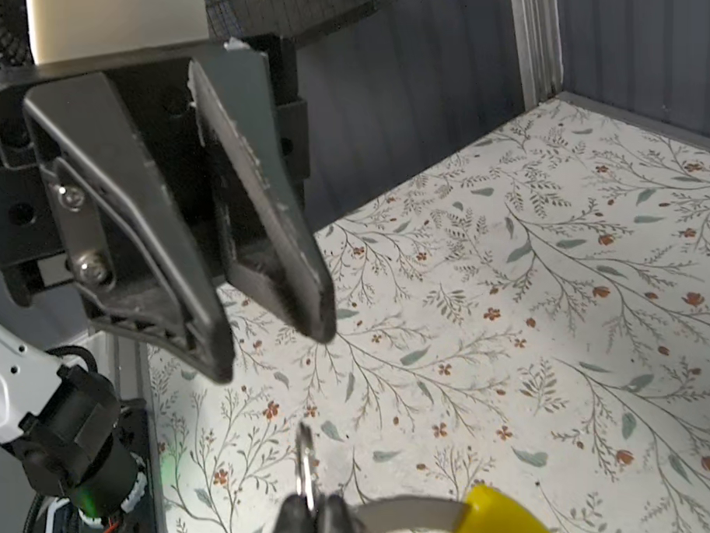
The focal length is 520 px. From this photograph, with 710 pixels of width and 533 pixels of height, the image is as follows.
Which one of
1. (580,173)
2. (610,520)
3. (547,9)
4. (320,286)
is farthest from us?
(547,9)

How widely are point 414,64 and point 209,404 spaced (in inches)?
21.33

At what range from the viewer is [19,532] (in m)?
0.536

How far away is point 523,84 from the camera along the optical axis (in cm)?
89.0

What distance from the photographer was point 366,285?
25.72 inches

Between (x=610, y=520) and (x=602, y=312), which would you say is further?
(x=602, y=312)

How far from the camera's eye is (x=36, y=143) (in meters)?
0.123

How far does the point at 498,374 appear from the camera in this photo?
0.511 metres

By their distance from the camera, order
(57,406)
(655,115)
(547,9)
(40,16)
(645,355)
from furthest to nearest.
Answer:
1. (547,9)
2. (655,115)
3. (645,355)
4. (57,406)
5. (40,16)

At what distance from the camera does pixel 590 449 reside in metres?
0.437

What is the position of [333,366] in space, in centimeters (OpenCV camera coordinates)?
(-2.7, 9.9, 57.6)

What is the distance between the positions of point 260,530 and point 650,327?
0.385 m

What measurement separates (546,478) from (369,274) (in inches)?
12.08

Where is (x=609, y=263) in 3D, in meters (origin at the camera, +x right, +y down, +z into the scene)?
(0.260, -0.006, 0.564)

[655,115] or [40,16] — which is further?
[655,115]

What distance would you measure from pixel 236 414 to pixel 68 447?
0.563 ft

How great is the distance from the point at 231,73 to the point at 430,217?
1.956 feet

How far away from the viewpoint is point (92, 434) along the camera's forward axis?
0.459 m

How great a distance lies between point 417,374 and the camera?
53.7 cm

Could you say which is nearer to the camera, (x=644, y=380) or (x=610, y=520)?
(x=610, y=520)

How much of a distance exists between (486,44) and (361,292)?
17.78 inches

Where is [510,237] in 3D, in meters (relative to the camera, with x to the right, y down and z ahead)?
(0.181, -0.035, 0.637)

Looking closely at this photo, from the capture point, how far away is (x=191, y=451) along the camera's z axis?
0.549 meters
